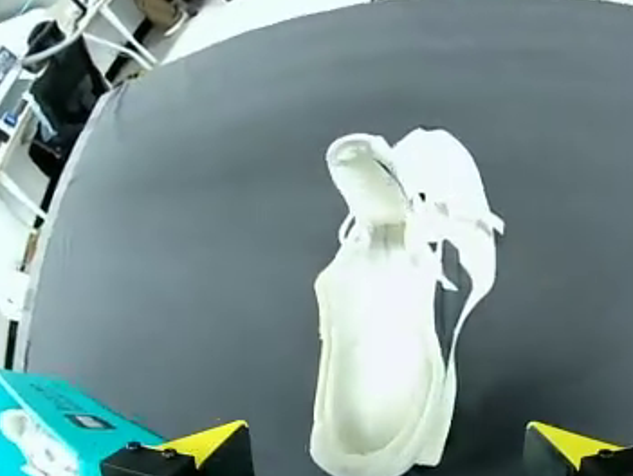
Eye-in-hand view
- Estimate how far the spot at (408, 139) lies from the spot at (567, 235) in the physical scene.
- 160 millimetres
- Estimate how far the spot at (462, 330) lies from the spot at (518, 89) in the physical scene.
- 269 millimetres
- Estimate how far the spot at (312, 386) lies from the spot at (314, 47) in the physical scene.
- 455 millimetres
